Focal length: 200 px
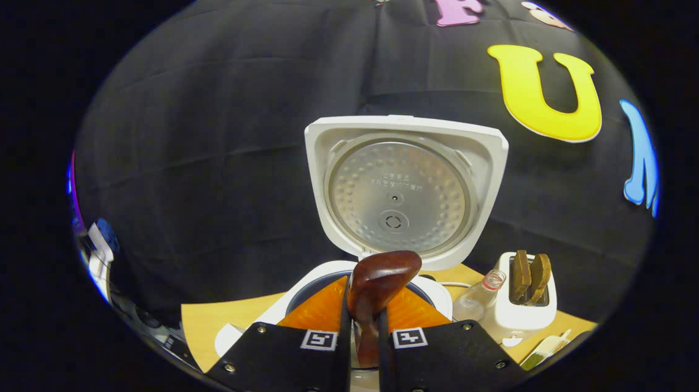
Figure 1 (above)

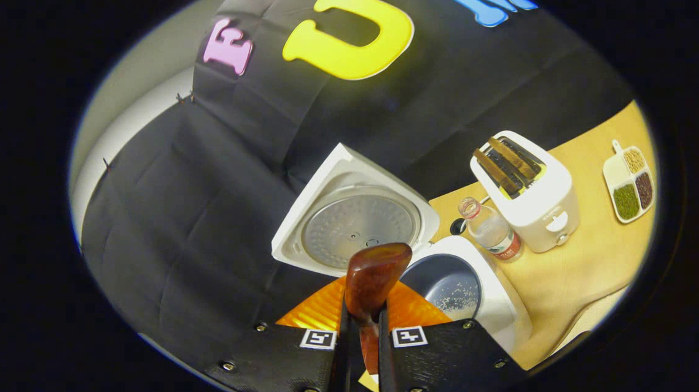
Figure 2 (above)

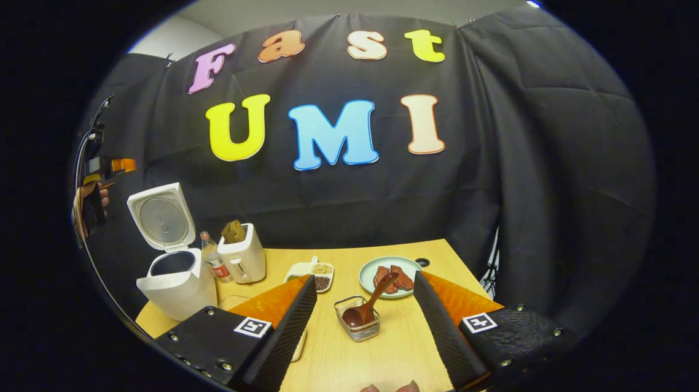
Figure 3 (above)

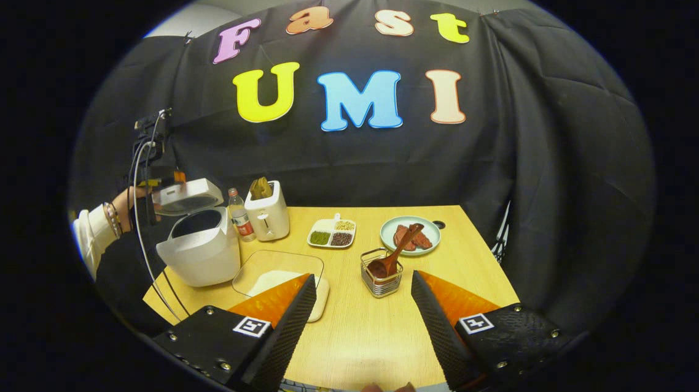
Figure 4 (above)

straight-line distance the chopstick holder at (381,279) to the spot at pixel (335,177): 0.591m
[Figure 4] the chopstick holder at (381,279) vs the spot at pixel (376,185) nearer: the chopstick holder at (381,279)
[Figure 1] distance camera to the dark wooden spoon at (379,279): 0.081m
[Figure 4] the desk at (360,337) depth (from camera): 0.314m
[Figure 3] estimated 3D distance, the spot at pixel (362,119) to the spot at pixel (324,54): 0.412m
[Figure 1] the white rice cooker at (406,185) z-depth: 0.221m
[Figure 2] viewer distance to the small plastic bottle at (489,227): 0.236m
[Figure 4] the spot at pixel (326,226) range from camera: 0.710m
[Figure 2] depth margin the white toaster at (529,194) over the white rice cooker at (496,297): 0.035m
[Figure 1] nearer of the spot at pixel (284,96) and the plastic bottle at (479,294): the plastic bottle at (479,294)
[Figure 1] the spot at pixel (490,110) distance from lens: 0.374m
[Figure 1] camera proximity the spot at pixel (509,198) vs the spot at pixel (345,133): the spot at pixel (345,133)
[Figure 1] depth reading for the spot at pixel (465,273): 0.535m
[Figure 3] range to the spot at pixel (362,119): 0.731m
